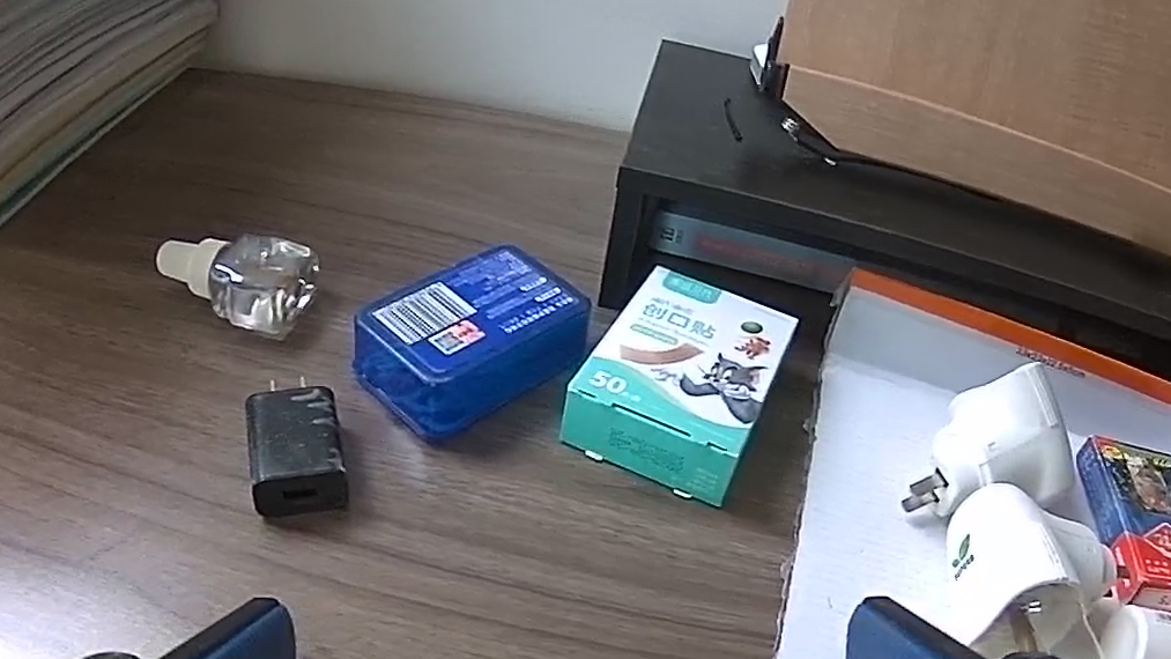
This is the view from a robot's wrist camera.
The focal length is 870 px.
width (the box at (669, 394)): 0.07 m.
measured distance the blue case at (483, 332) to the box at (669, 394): 0.08 m.
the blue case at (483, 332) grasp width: 0.06 m.
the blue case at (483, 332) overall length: 0.10 m.
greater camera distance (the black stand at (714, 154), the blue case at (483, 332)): The black stand.
